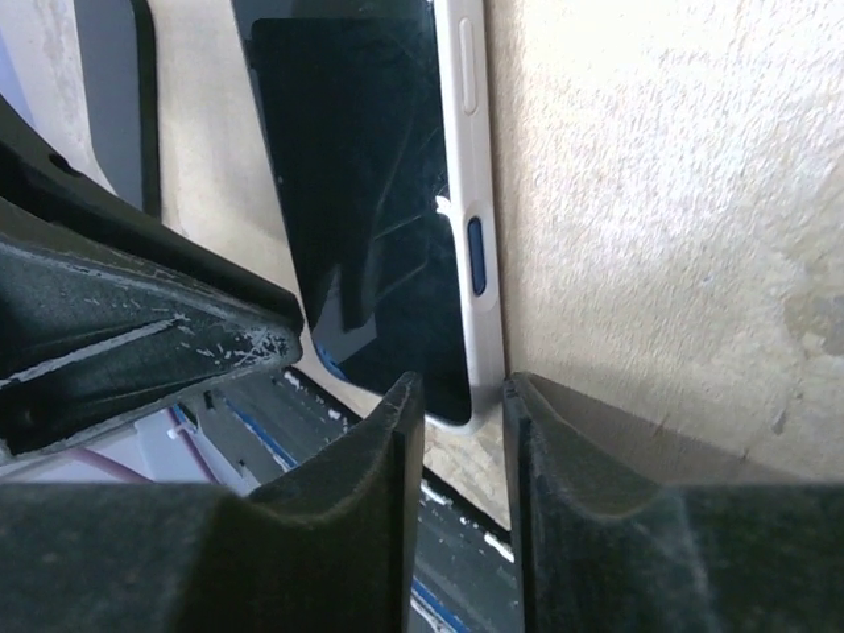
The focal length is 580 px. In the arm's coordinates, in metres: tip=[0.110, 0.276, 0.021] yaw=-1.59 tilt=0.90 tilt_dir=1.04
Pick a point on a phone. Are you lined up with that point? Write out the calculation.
Phone: pixel (367, 69)
Going straight down, the gripper lands at: (463, 384)
Error right in the picture: about -0.032 m
Error up in the picture: about 0.073 m
Picture right, in the arm's axes = (cos(yaw), sin(yaw)) = (cos(-1.59), sin(-1.59)) = (-0.019, -1.000)
Picture up, in the arm's axes = (-sin(yaw), cos(yaw)) = (1.000, -0.019)
Move = error right * picture right + error up * picture up = -0.032 * (-0.019, -1.000) + 0.073 * (1.000, -0.019) = (0.074, 0.031) m
Target = tip + move = (0.110, 0.276) + (0.074, 0.031) = (0.184, 0.307) m
Distance to move = sqrt(0.074^2 + 0.031^2) = 0.080 m
Lined up (within 0.02 m)? 0.080 >= 0.02, so no
